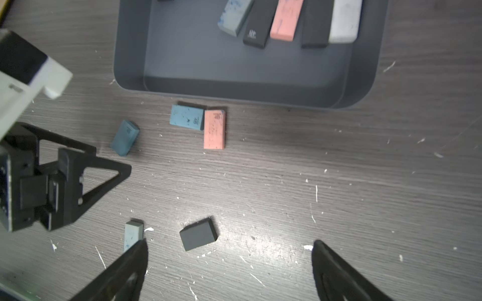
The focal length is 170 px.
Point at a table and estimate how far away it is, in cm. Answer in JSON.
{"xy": [287, 169], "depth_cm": 19.1}
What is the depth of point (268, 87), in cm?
19.3
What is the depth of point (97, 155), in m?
0.262
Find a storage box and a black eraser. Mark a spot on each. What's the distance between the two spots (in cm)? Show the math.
Storage box: at (234, 89), depth ≈ 20.3 cm
Black eraser: at (198, 236), depth ≈ 20.9 cm
Offset across the image ≈ 17.4 cm
Depth offset = 20.9 - 20.3 = 0.6 cm
Distance = sqrt(offset across the image^2 + depth offset^2) = sqrt(17.4^2 + 0.6^2) = 17.4 cm
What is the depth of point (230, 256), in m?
0.209
